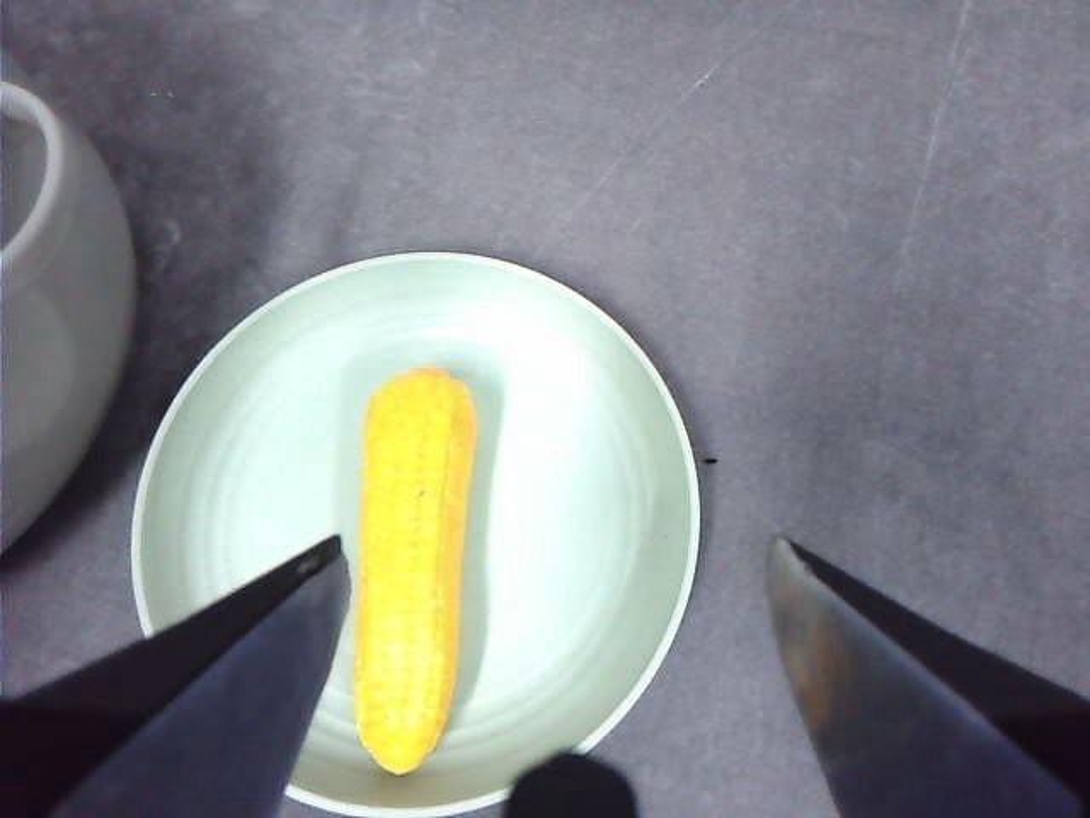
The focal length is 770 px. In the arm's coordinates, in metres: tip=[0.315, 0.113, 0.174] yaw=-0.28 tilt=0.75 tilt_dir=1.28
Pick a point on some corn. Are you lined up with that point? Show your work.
Corn: pixel (414, 561)
Where the gripper would land if lowered straight down: (549, 639)
Gap right in the image ≈ -0.046 m
Gap up in the image ≈ 0.021 m
Image right, in the arm's axes = (cos(yaw), sin(yaw)) = (cos(-0.28), sin(-0.28)) = (0.961, -0.276)
Image up, in the arm's axes = (-sin(yaw), cos(yaw)) = (0.276, 0.961)
Move = gap right × image right + gap up × image up = -0.046 × (0.961, -0.276) + 0.021 × (0.276, 0.961) = (-0.038, 0.033) m
New position = tip + move = (0.315, 0.113) + (-0.038, 0.033) = (0.277, 0.146) m
Length of the move = √((-0.038)² + 0.033²) = 0.050 m
Lined up (within 0.02 m)? 0.050 ≥ 0.02, so no
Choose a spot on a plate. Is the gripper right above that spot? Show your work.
Plate: pixel (595, 510)
Where the gripper would land if lowered straight down: (549, 639)
Gap right in the image ≈ 0.017 m
Gap up in the image ≈ 0.047 m
Image right, in the arm's axes = (cos(yaw), sin(yaw)) = (cos(-0.28), sin(-0.28)) = (0.961, -0.276)
Image up, in the arm's axes = (-sin(yaw), cos(yaw)) = (0.276, 0.961)
Move = gap right × image right + gap up × image up = 0.017 × (0.961, -0.276) + 0.047 × (0.276, 0.961) = (0.029, 0.040) m
New position = tip + move = (0.315, 0.113) + (0.029, 0.040) = (0.344, 0.153) m
Length of the move = √(0.029² + 0.040²) = 0.049 m
Lined up (within 0.02 m)? 0.049 ≥ 0.02, so no
